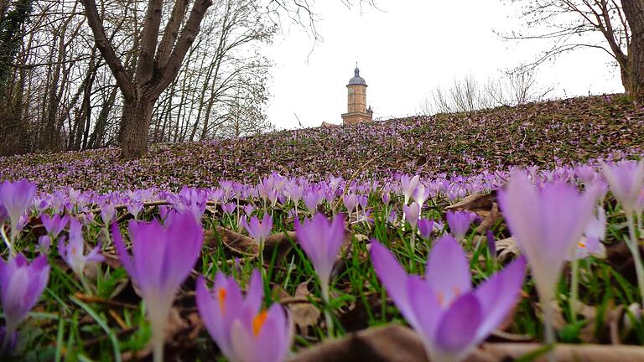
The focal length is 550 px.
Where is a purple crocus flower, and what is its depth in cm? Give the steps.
Position in the image: (545, 229)
Edges: (543, 185), (553, 341)
Size in the image = √((553 - 543)² + (341 - 185)²) = 156 px
Physical size ≈ 8.0 cm
Distance from the camera = focal length × physical size / size in the image = 550 × 8.0 / 156 = 28.2 cm
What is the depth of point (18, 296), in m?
0.303
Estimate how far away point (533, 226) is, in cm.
28.3
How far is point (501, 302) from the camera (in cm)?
27.8
